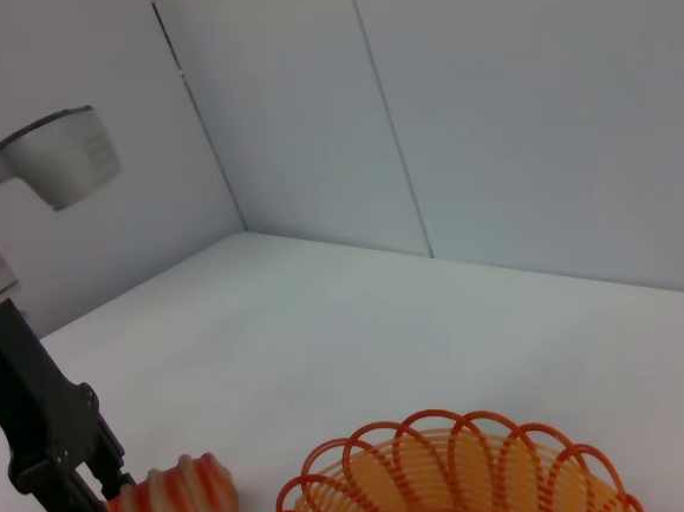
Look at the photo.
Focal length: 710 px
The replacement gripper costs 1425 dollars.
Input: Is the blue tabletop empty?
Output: The tabletop is white, not blue, and it has objects on it.
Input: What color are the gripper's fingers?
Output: Black
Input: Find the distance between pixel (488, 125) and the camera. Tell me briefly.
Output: Estimated at 22.2 inches.
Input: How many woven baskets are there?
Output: One
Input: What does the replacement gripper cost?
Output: 1425 dollars
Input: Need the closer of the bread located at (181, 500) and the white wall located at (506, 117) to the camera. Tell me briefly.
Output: Closer: the bread
